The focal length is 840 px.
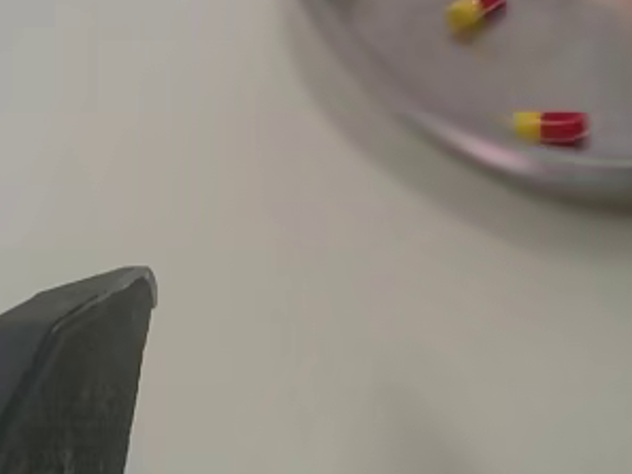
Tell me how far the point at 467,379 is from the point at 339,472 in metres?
0.031

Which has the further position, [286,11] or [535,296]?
[286,11]

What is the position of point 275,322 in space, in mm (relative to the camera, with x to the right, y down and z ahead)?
(-8, 19, 190)

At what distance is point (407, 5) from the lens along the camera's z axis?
0.780ft

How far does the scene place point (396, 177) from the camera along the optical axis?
0.205 meters

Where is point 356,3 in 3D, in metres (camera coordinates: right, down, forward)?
(0.012, -0.068, 0.239)

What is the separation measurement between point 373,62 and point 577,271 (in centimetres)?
7.3

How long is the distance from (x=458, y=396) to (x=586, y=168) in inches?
2.13

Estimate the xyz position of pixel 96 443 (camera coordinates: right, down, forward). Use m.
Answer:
(-0.021, 0.020, 0.084)

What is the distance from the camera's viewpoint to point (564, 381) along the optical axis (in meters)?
0.160

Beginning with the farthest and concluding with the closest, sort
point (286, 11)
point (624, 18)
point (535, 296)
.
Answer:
1. point (286, 11)
2. point (624, 18)
3. point (535, 296)

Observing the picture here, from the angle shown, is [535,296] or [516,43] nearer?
[535,296]

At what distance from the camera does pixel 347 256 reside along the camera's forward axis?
19.4cm

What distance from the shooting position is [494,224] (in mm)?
187

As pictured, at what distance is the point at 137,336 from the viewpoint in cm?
9.9

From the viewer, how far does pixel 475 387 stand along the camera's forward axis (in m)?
0.166

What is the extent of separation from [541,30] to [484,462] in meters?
0.119

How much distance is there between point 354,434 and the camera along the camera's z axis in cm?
16.8

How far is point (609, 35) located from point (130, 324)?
16.1cm

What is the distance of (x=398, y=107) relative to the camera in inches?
7.85

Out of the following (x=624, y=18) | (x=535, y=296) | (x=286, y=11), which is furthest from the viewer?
(x=286, y=11)

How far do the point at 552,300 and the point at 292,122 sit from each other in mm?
90
